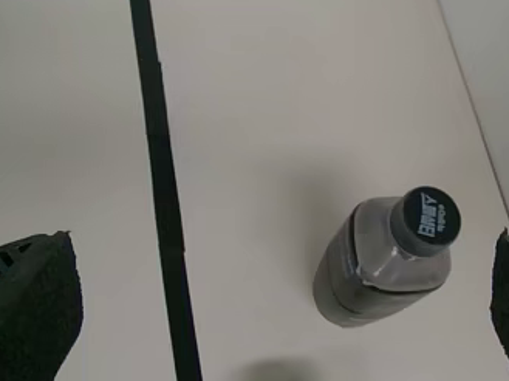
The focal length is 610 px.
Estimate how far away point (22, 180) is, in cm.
46.4
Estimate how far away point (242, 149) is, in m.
0.527
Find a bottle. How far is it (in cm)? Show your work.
Position in the image: (386, 259)
Endpoints: (363, 203), (408, 304)
Apparent span = sqrt((408 - 363)^2 + (304 - 203)^2) = 111 px
Actual span ≈ 7.3 cm
Depth = focal length * actual span / apparent span = 610 * 7.3 / 111 = 40.1 cm
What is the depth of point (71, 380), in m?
0.421
